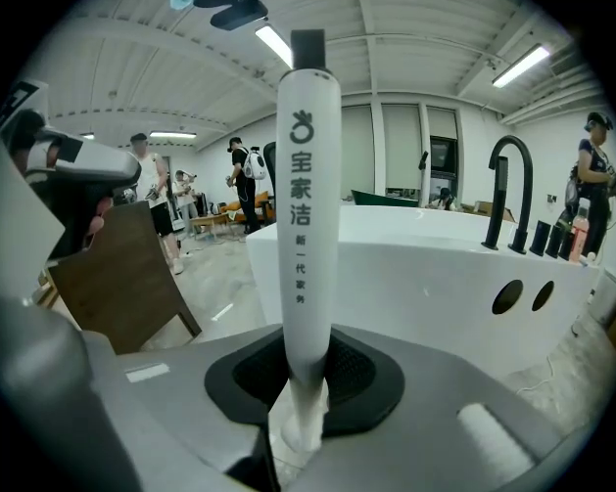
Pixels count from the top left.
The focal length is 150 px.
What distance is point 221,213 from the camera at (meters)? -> 2.480 meters
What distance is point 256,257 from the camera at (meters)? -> 0.363 meters
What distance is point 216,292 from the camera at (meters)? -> 1.034 meters
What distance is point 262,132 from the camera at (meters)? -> 3.134 meters
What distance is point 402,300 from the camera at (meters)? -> 0.263 meters
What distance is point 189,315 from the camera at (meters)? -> 0.633 meters
